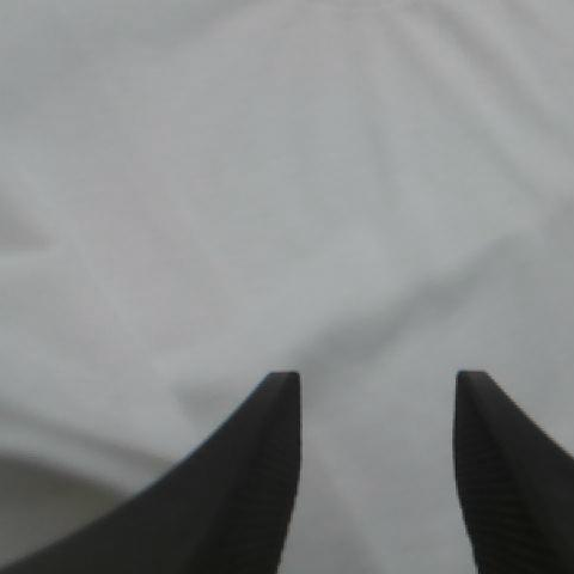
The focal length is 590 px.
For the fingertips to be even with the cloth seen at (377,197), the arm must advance 9.4 centimeters.
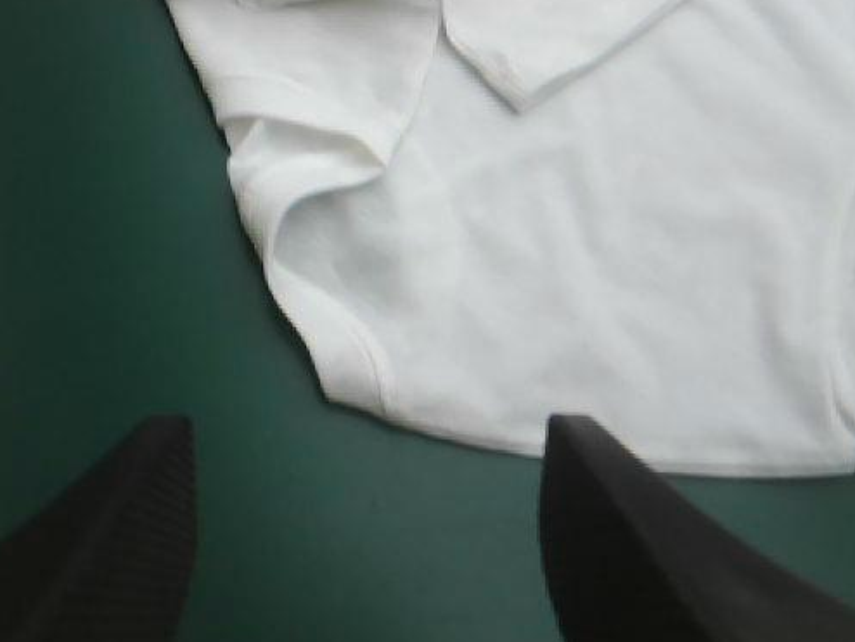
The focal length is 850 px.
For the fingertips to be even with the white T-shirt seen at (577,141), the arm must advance 26.9 centimeters.
